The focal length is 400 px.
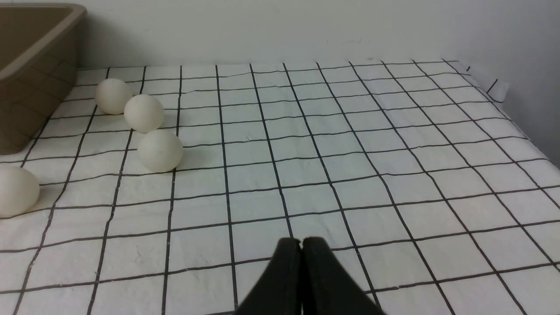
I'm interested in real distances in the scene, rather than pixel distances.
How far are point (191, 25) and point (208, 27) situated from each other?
0.02 meters

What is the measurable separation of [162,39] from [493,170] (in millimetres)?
444

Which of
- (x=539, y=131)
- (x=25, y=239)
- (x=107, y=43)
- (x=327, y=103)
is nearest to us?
(x=25, y=239)

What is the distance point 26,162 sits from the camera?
1.273 ft

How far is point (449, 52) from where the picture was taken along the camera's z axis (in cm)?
61.7

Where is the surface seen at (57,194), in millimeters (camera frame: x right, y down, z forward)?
(-204, 26, 354)

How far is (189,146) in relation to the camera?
416mm

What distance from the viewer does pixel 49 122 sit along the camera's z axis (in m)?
0.45

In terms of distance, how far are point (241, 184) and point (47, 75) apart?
252 mm

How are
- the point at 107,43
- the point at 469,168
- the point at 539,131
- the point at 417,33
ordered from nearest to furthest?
1. the point at 469,168
2. the point at 107,43
3. the point at 417,33
4. the point at 539,131

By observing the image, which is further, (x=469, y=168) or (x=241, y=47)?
(x=241, y=47)

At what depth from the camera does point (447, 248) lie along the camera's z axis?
31.5 cm

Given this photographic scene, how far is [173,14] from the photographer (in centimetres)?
52.9

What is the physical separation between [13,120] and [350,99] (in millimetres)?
367

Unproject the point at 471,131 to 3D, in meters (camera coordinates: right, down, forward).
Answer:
(0.209, -0.038, 0.454)

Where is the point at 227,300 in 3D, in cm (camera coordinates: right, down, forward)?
(-4.2, 9.3, 27.2)

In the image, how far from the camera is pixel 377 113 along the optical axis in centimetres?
48.0

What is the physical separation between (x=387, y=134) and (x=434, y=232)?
146 millimetres

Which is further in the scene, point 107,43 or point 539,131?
point 539,131

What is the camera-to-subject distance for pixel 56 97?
46.5 cm

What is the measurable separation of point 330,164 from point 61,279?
246 mm

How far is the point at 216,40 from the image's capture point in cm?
55.9

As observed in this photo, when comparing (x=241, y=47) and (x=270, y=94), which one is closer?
(x=270, y=94)
